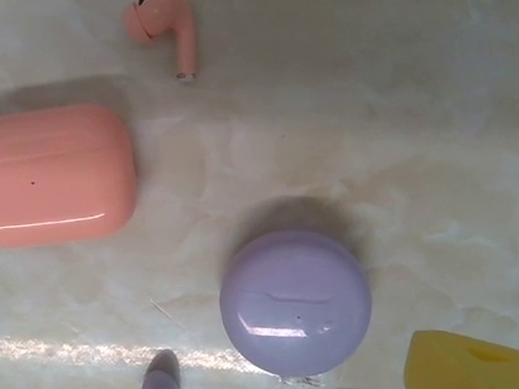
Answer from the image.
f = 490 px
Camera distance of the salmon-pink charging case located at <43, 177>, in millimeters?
153
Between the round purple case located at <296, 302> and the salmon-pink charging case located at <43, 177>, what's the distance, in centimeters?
8.8
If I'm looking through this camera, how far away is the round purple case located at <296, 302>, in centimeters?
15.2
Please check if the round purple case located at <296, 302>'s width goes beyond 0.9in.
yes
